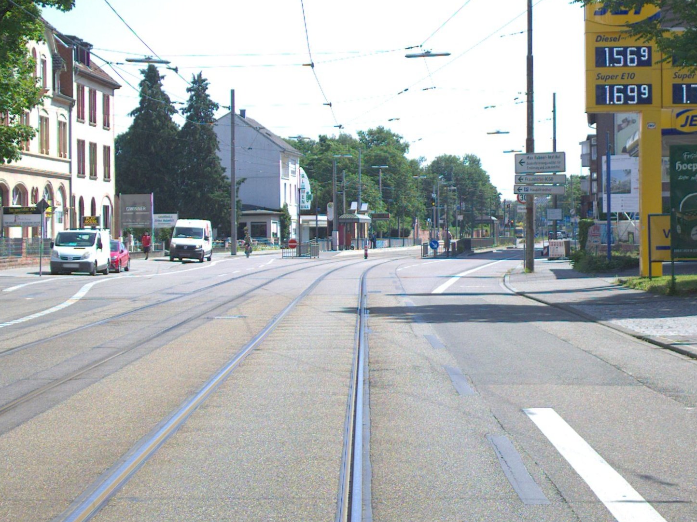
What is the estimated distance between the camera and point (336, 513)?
360 inches

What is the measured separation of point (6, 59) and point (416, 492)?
27689mm

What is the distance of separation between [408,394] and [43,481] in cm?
595

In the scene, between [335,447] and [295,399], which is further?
[295,399]

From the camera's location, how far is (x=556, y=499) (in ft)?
31.6

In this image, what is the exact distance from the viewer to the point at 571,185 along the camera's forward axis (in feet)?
199

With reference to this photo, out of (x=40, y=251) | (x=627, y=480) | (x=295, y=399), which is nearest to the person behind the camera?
(x=627, y=480)

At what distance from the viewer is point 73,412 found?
14.7m

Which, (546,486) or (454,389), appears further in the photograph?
(454,389)

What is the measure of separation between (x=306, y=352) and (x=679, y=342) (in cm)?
518

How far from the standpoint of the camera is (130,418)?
14.1 metres

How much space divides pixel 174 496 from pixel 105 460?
1757 mm

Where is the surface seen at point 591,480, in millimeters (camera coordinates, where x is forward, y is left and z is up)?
(10414, -1534, -1376)

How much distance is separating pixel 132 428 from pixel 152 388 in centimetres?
351

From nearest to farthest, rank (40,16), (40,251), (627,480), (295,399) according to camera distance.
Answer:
1. (627,480)
2. (295,399)
3. (40,16)
4. (40,251)

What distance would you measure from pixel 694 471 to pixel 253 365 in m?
9.69

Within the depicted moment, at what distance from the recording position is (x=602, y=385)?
16.6m

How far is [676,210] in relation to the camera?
43.9 m

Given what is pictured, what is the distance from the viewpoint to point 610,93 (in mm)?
43990

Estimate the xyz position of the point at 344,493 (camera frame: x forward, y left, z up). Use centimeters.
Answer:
(985, 2, -138)

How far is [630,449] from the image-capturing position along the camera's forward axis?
38.7 ft

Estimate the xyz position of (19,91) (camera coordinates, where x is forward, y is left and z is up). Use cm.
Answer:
(3647, 723, 370)

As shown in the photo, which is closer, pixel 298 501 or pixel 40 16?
pixel 298 501
